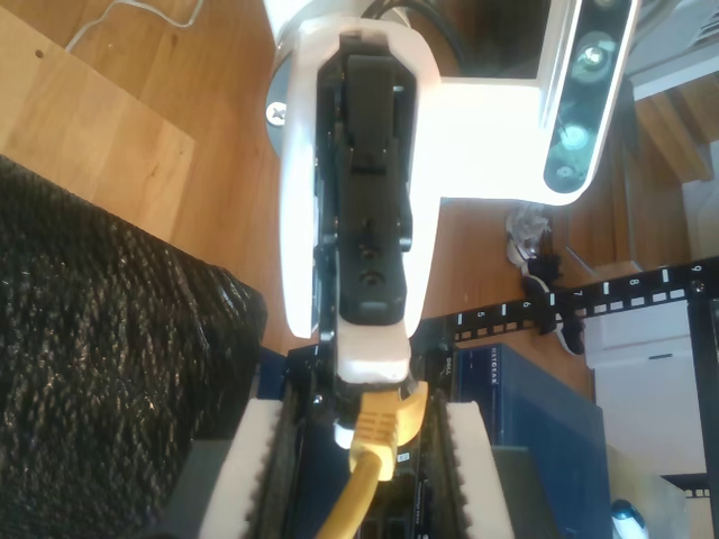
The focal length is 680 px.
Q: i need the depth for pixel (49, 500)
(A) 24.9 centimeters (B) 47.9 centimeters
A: B
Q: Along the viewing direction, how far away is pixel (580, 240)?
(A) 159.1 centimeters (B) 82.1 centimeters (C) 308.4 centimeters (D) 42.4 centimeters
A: C
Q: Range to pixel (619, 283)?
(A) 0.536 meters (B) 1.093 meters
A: A
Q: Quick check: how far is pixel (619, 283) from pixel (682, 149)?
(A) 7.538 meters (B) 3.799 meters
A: B
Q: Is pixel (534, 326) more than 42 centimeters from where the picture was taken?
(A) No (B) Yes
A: B
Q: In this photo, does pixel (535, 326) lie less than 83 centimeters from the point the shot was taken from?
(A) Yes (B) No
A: A
